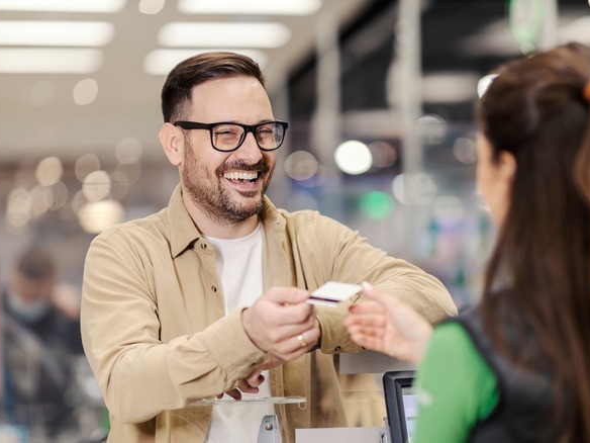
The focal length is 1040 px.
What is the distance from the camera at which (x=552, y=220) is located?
4.26ft

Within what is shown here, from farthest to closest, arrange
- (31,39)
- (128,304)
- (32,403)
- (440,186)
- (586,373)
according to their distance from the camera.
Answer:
(31,39) → (440,186) → (32,403) → (128,304) → (586,373)

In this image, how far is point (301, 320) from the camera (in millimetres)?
1780

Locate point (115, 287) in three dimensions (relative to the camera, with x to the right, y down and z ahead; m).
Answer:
(-0.36, 0.13, 2.11)

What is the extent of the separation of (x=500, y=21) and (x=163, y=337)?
10198 millimetres

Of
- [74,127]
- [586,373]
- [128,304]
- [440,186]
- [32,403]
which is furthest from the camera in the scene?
[74,127]

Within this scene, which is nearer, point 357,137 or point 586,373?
point 586,373

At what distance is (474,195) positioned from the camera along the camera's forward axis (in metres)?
9.45

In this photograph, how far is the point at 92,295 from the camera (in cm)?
212

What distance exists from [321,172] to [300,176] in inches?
30.5

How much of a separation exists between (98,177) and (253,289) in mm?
14381

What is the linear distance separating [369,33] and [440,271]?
12.8 ft

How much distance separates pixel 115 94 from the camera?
15.3m

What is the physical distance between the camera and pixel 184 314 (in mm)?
2171

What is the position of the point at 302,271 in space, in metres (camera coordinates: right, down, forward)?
(0.02, 0.11, 2.36)

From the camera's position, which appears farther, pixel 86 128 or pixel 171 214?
pixel 86 128

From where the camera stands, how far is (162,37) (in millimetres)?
12077

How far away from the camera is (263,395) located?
216cm

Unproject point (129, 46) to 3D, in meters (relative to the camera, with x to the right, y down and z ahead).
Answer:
(-1.97, -2.09, 12.47)

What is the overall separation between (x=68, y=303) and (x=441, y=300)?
553 centimetres

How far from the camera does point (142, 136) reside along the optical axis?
16485mm

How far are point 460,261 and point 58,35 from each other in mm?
5177

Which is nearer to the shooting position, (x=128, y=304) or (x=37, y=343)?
(x=128, y=304)
